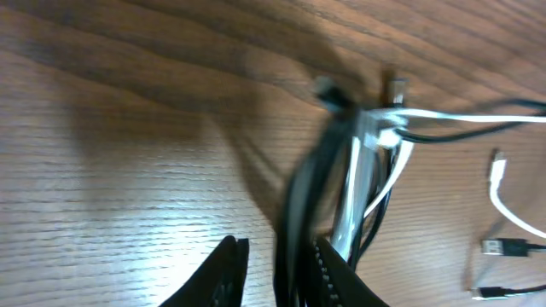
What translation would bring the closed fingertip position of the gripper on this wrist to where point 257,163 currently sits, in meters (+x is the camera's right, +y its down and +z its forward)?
(-0.008, -0.029, 0.047)

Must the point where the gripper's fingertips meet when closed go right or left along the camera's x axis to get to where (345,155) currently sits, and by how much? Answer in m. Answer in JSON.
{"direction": "right", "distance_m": 0.042}

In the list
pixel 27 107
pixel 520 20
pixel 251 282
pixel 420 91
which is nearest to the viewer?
pixel 27 107

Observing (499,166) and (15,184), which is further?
(499,166)

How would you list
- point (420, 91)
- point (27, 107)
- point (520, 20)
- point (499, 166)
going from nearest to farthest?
point (27, 107)
point (420, 91)
point (520, 20)
point (499, 166)

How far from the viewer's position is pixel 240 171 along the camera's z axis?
139 mm

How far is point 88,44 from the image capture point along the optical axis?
0.341ft

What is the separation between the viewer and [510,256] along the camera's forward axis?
267mm

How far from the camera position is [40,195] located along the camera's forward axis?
108mm

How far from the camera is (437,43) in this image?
17.4 centimetres

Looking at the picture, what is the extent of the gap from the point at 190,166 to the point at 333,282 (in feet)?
0.286

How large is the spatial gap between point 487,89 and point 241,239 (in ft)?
0.678

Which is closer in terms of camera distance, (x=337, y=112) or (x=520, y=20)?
(x=337, y=112)

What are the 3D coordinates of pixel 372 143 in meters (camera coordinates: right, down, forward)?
(0.058, -0.006, 0.165)

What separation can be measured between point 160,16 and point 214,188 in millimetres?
79

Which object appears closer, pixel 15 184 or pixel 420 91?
pixel 15 184

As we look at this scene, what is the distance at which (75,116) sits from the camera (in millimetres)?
107

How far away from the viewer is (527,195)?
0.260 metres

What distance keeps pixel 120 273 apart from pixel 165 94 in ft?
0.278

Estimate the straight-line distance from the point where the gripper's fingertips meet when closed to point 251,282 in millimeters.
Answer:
73

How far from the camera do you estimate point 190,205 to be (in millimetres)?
133

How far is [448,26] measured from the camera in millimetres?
175

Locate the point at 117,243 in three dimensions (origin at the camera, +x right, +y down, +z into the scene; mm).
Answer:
(-71, 40, 123)

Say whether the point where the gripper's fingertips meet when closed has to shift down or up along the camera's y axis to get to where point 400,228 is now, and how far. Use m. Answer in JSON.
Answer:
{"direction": "down", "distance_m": 0.020}

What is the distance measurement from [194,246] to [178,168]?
0.135ft

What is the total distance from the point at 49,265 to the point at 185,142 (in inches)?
2.96

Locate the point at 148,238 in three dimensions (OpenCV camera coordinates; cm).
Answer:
(-5.9, 3.9, 12.8)
